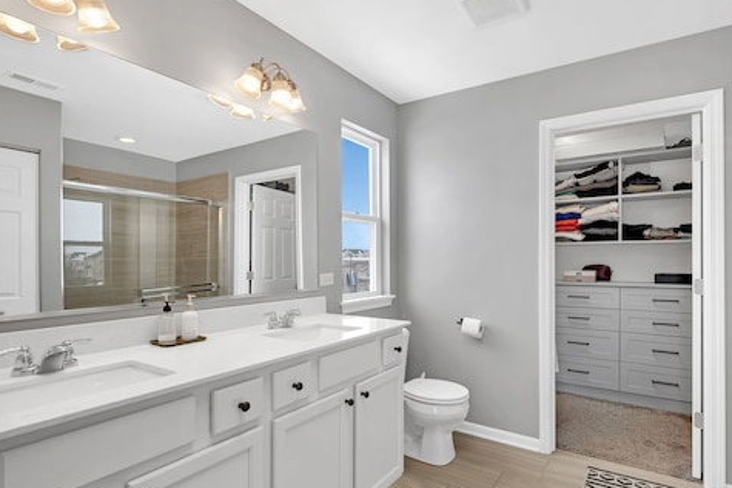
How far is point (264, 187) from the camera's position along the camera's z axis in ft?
7.09

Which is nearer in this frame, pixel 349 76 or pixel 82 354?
pixel 82 354

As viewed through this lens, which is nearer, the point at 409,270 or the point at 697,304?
the point at 697,304

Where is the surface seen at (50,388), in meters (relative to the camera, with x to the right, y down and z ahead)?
(-0.94, 0.43, 1.22)

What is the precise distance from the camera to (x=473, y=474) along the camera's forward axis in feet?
7.57

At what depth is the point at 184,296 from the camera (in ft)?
5.88

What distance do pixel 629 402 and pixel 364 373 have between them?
9.05ft

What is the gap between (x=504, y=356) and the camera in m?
2.74

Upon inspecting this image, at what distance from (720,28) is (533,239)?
143 cm

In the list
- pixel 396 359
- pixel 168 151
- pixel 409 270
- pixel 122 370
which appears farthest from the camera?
pixel 409 270

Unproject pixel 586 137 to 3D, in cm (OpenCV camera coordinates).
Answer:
(206, -99, 383)

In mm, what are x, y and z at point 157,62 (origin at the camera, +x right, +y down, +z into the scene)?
(-846, -737, 1719)

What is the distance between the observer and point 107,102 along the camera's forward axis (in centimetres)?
158

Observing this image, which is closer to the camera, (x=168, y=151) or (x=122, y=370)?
(x=122, y=370)

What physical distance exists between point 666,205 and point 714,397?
6.42ft

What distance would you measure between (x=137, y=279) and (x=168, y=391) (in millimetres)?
706

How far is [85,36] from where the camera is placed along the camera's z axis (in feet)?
4.90

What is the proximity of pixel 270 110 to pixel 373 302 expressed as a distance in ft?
4.72

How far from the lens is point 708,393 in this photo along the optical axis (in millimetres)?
2120

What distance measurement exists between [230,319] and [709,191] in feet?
8.41

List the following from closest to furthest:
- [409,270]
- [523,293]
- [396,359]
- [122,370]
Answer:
[122,370]
[396,359]
[523,293]
[409,270]

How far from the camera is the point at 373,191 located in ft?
10.5

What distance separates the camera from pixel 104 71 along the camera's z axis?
1554 mm
